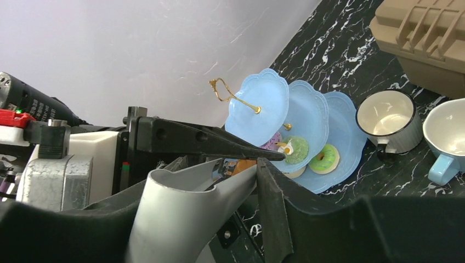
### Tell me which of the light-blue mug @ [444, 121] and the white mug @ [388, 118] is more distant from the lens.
The white mug

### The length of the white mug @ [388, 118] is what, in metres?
Approximately 0.116 m

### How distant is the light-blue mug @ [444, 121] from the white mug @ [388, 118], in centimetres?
Approximately 7.7 cm

